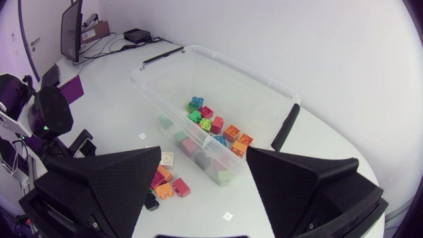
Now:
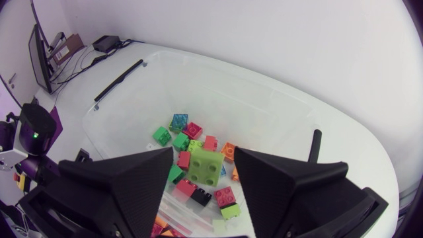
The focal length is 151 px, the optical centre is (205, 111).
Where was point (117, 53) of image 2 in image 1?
[146, 46]
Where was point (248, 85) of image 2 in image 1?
[253, 76]
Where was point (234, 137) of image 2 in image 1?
[237, 122]
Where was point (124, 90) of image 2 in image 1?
[165, 64]
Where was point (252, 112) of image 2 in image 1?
[253, 97]
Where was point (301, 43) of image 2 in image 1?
[302, 64]
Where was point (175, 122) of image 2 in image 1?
[193, 102]
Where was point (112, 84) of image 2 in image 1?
[159, 56]
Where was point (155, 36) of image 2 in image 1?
[184, 39]
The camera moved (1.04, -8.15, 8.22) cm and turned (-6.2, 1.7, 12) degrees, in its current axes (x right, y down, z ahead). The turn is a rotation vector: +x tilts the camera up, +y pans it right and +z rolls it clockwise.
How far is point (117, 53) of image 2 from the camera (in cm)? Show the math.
Same point in image 1: (146, 46)
Lens distortion: too large to triangulate
Depth ≈ 66.4 cm
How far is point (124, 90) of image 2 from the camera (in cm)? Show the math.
Same point in image 1: (165, 64)
Lens distortion: too large to triangulate
Depth ≈ 21.7 cm
